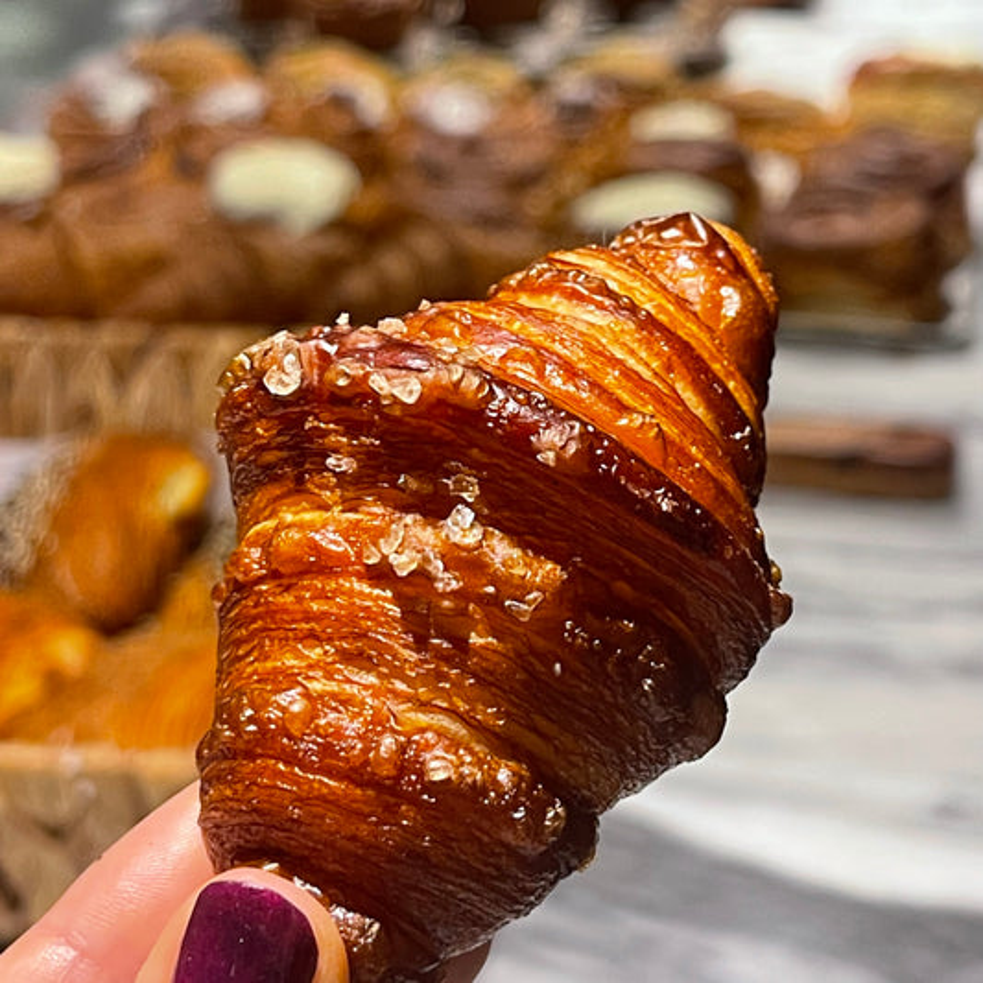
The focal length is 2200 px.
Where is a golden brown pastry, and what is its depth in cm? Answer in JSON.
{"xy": [120, 528], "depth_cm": 54.5}
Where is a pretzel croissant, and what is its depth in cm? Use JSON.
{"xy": [487, 580], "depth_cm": 26.3}
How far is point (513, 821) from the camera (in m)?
0.259
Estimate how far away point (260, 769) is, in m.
0.260
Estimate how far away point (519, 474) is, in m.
0.261
